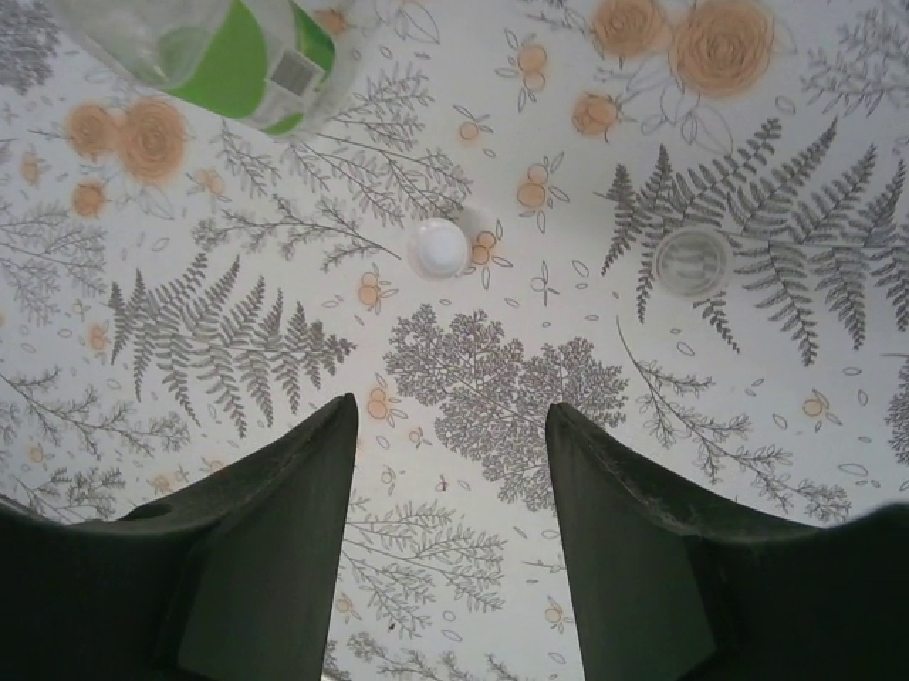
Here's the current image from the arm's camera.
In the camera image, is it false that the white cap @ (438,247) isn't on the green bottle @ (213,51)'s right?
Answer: yes
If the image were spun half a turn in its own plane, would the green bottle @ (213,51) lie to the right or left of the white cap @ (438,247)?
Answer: right
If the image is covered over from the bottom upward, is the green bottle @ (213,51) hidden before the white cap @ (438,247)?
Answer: no
